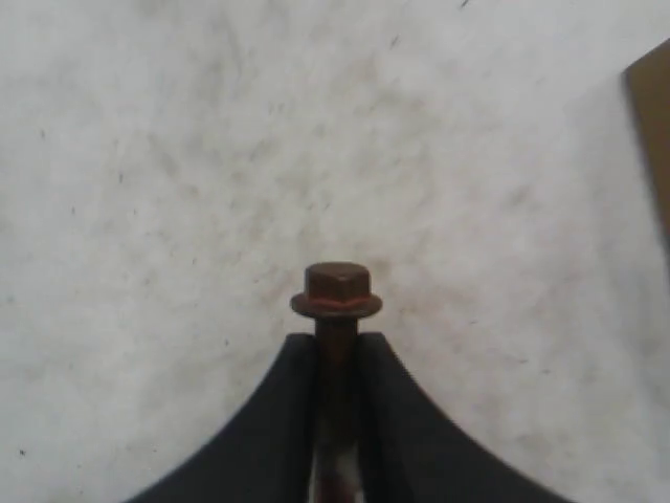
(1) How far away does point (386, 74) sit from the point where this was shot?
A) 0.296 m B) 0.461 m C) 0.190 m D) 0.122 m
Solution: C
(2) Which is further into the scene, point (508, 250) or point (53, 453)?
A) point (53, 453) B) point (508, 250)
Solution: B
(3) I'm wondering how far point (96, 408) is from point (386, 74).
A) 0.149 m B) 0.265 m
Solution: A
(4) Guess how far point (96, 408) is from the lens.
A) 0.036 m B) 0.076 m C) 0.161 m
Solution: C
